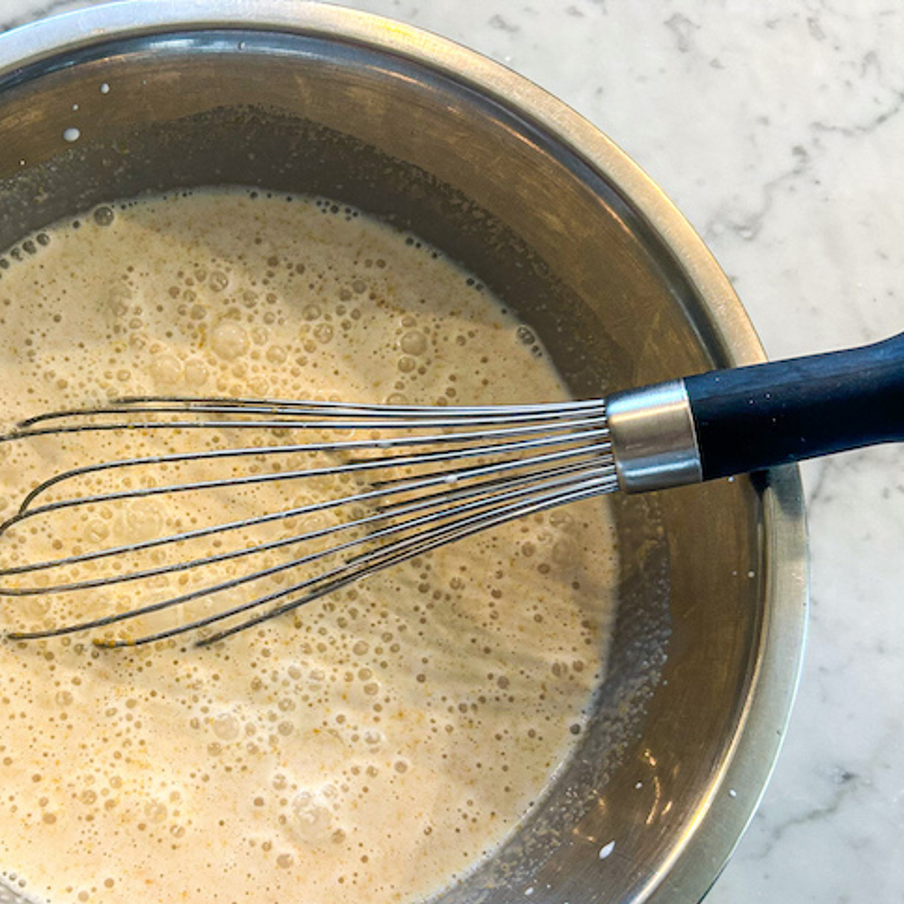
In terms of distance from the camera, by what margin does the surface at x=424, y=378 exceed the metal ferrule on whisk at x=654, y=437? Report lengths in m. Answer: 0.089 meters
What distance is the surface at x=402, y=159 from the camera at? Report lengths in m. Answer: 0.415 meters
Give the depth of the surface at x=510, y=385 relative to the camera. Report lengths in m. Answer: 0.435 meters
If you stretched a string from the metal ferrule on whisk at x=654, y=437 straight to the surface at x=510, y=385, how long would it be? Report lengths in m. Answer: 0.092 meters
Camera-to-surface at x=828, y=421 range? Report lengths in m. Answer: 0.335 meters
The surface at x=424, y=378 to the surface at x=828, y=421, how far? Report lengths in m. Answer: 0.127 meters
